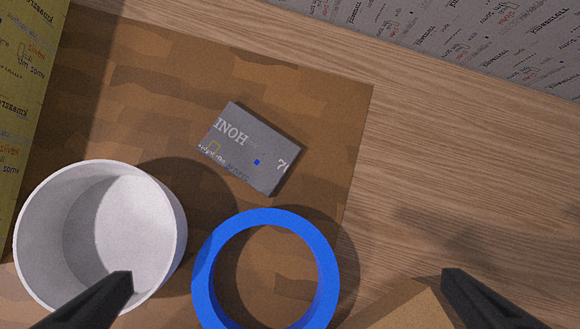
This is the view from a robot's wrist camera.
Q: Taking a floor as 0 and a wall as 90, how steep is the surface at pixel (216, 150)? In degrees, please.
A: 0
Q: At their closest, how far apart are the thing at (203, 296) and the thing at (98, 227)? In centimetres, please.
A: 1.0
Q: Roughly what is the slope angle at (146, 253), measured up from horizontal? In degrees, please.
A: 0
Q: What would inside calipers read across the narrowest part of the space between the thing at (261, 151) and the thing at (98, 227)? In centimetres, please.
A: 3.4
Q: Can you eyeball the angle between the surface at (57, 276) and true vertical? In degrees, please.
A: 4
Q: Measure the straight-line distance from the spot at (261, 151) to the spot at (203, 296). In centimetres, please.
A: 10.6
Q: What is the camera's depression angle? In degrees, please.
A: 81
